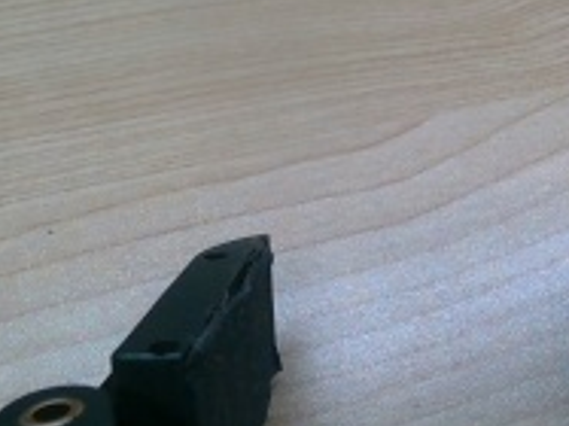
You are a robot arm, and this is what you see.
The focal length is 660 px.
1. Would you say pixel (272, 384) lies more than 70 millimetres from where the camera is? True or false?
True
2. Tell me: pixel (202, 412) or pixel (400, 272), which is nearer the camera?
Pixel (202, 412)
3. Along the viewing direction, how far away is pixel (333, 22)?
152 millimetres
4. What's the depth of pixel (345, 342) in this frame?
110 millimetres
